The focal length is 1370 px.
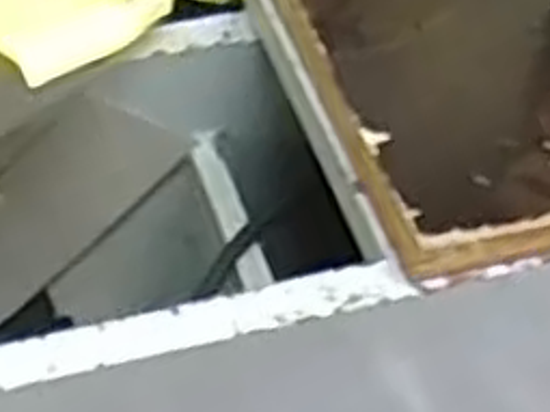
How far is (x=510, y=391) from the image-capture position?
70.3cm

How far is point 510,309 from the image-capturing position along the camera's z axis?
717mm

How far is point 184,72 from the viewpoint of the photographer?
59.2 centimetres

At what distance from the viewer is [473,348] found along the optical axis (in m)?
0.71

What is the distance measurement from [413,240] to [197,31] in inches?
6.13

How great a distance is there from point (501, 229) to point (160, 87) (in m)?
0.21

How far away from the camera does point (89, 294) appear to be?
64.4 centimetres

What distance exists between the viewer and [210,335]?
0.42 metres

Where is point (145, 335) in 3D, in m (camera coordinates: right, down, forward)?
(-0.040, 0.040, 0.424)

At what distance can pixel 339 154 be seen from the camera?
0.48 m

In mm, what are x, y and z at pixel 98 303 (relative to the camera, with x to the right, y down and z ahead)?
(-83, 45, 645)

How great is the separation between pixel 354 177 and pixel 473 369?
26.2 centimetres

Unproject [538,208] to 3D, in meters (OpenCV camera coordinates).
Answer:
(0.085, 0.001, 0.443)

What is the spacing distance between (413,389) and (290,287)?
278mm

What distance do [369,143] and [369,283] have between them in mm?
50

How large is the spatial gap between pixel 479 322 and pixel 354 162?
268mm

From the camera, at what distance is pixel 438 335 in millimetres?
705

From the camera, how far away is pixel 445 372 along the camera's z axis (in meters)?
0.70
